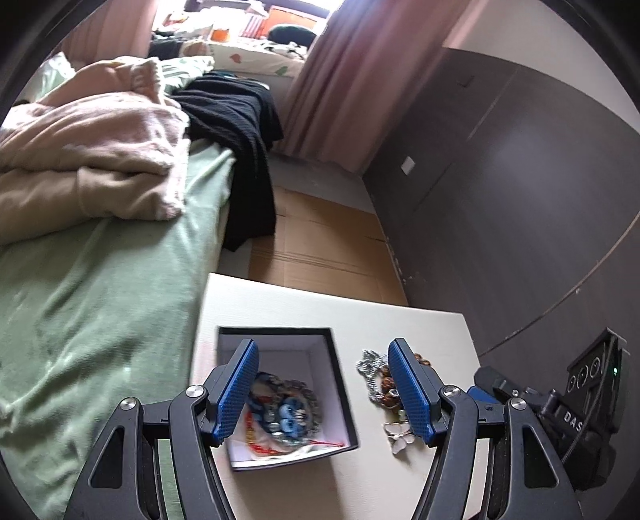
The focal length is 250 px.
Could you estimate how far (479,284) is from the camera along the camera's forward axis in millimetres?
716

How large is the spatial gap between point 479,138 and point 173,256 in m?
1.094

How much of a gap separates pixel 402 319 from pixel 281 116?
132.6 cm

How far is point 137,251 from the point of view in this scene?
24.1 centimetres

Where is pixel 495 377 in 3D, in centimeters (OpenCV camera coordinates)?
(13.1, 7.5, 14.1)

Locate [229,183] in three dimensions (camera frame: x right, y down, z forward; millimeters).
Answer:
(-199, -202, 475)

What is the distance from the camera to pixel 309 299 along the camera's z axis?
12.16 inches

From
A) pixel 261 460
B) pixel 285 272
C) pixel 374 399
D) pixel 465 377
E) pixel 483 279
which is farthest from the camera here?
pixel 285 272

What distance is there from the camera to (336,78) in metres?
1.005

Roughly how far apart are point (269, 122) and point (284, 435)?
1041 mm

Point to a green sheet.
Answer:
(100,280)

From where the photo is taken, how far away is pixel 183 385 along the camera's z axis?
0.195m

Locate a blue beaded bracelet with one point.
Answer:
[289,414]

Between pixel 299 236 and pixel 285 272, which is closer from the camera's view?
pixel 285 272

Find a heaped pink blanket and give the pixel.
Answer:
(92, 160)

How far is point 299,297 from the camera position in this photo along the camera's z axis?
304 mm

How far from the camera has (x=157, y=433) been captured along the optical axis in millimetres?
58

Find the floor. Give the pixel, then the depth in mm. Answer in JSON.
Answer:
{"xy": [320, 244], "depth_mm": 1064}

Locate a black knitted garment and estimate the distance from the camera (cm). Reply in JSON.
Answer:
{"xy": [236, 116], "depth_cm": 48.6}

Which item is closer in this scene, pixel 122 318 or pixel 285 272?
pixel 122 318

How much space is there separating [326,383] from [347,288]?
75.7cm

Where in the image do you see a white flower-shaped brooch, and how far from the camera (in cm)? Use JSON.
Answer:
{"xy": [400, 434], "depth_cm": 22.8}

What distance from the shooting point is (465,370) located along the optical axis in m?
0.335
